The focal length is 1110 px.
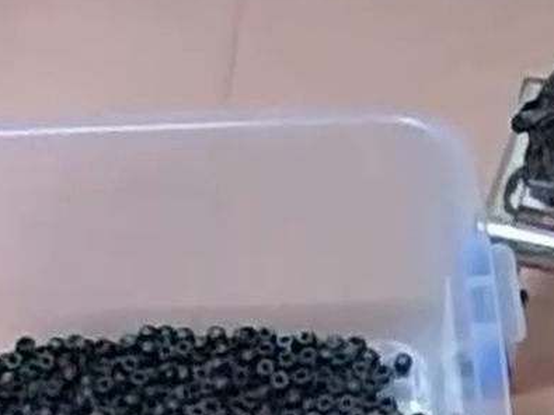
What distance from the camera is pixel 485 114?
122.0 cm

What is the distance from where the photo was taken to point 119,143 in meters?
1.096

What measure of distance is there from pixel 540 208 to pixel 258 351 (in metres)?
0.278

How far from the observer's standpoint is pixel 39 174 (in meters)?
1.146

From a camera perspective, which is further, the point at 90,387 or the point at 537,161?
the point at 90,387

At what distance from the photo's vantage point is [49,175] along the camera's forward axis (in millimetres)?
1146

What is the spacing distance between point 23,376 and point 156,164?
24.1cm

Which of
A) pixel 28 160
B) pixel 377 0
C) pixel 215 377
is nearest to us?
pixel 377 0

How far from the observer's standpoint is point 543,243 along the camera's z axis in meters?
0.832

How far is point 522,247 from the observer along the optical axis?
2.686 ft

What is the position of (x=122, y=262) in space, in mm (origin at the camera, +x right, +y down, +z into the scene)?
(-163, 58, 1185)

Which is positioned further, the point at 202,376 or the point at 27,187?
the point at 27,187

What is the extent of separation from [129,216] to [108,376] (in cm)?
22.0

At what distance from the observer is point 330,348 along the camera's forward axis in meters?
0.989

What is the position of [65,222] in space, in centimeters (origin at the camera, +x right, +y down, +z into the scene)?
(-22.0, 1.5, 117.2)

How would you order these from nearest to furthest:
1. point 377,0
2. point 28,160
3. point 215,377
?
point 377,0 → point 215,377 → point 28,160

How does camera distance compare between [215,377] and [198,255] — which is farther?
[198,255]

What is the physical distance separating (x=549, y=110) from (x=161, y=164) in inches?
16.32

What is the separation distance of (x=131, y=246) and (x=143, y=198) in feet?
0.206

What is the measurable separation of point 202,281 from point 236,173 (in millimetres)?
165

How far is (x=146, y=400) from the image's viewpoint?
3.176ft

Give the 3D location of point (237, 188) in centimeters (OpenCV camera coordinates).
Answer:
(-3.9, -1.9, 110.2)

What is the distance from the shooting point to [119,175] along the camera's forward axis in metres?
1.127
